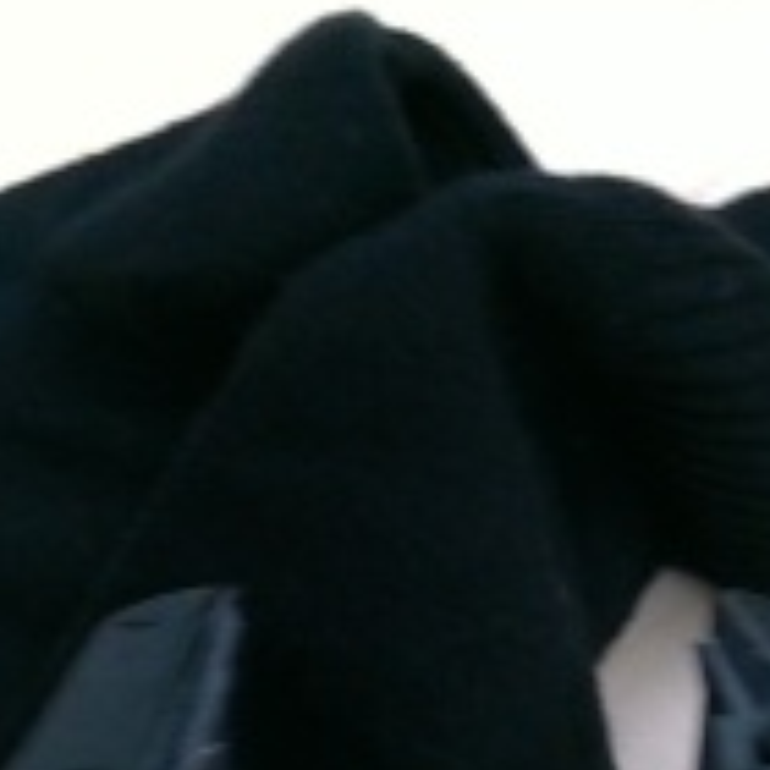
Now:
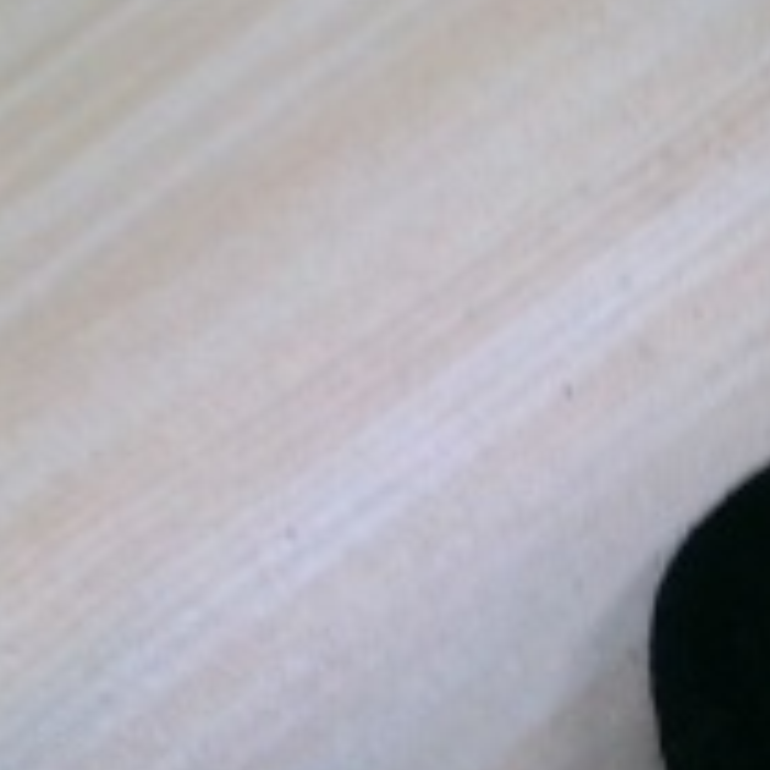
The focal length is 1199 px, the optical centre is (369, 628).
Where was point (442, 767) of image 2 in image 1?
out of view
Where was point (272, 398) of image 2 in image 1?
out of view
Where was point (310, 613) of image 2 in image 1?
out of view
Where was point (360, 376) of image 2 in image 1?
out of view
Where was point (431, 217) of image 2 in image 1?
out of view
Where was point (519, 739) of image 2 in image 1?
out of view
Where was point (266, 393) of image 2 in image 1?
out of view
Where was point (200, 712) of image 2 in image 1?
out of view
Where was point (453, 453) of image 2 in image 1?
out of view
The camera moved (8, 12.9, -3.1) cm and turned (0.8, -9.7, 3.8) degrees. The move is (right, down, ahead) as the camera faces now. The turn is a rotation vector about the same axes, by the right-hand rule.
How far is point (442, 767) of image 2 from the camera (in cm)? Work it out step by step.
Same point in image 1: out of view, so can't triangulate
Estimated depth: about 11.8 cm
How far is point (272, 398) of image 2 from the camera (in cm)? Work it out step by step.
Same point in image 1: out of view, so can't triangulate
Estimated depth: about 13.8 cm
